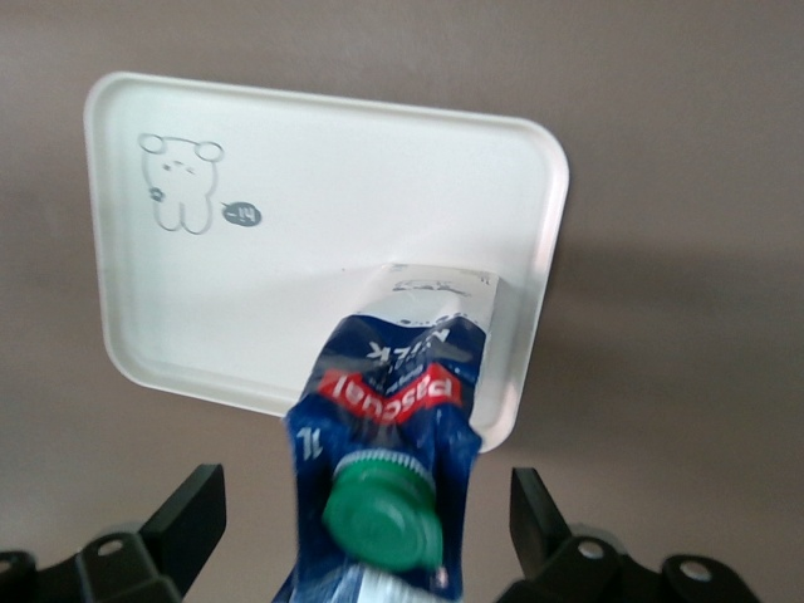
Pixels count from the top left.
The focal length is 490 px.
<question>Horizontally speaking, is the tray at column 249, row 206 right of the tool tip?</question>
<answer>no</answer>
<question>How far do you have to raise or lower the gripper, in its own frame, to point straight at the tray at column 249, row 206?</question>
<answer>It's 10.5 cm up.</answer>
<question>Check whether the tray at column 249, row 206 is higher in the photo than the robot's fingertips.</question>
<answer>Yes.</answer>
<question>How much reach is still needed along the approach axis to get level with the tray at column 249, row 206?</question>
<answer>Around 17.5 cm to go.</answer>
